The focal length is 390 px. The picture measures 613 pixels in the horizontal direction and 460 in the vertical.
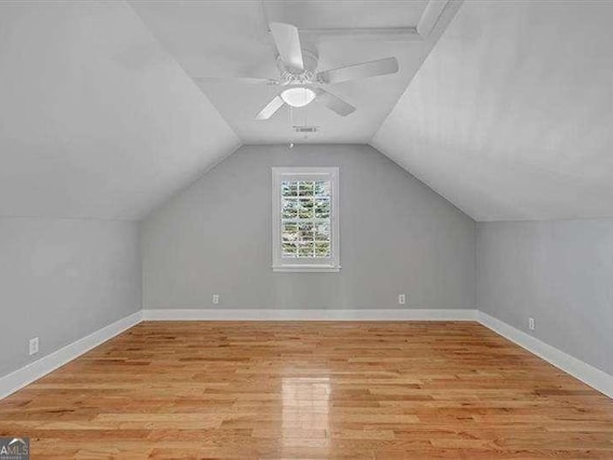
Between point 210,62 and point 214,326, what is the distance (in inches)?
136

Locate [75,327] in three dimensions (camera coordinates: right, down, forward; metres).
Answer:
(-2.34, 0.99, 3.95)

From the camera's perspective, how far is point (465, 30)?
2.19 metres

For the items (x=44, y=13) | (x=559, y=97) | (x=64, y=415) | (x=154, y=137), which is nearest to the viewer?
(x=44, y=13)

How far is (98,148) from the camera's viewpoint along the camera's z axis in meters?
3.03

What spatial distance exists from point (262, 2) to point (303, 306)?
160 inches

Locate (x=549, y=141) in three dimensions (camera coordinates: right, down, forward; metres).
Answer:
(1.59, -0.58, 2.55)

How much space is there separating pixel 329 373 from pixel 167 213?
3284 millimetres

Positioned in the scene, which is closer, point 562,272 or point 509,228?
point 562,272

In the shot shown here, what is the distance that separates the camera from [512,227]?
14.8 feet

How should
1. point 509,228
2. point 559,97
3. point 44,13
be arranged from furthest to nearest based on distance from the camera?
1. point 509,228
2. point 559,97
3. point 44,13

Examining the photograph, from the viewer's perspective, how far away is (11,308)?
309 cm

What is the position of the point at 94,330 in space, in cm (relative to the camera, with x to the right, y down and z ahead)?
(-234, 111, 432)

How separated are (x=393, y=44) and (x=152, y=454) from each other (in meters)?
2.93

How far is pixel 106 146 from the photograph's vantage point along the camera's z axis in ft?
10.1

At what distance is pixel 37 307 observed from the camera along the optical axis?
339cm

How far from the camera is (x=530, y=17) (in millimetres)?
1833

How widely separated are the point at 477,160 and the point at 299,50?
7.07ft

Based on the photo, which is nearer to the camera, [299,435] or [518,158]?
[299,435]

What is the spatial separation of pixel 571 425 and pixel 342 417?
151 cm

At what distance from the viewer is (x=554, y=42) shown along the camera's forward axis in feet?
6.13

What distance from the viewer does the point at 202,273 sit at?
214 inches

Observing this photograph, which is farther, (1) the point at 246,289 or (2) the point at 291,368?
(1) the point at 246,289
